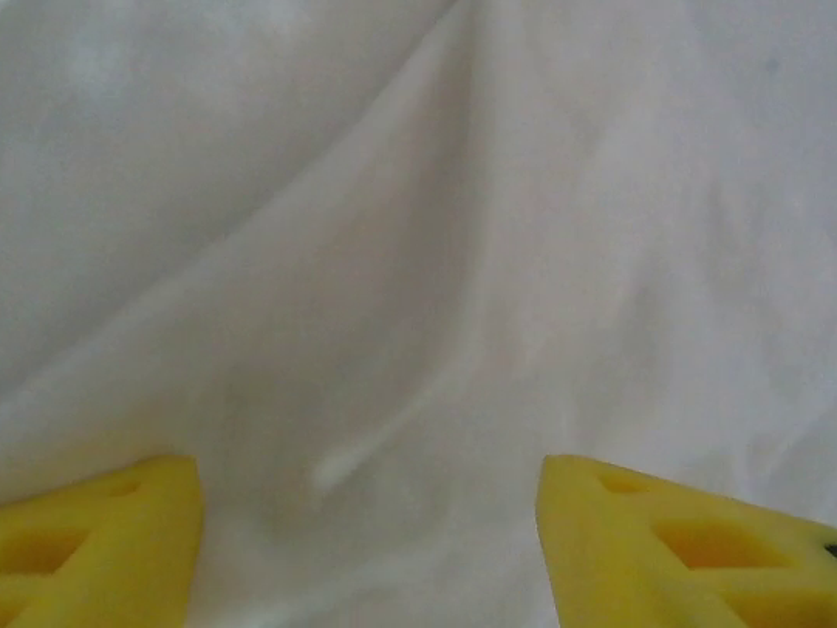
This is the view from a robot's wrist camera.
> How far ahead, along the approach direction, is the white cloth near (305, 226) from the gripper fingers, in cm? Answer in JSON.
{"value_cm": 2.2}
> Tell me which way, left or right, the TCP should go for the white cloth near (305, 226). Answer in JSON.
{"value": "left"}
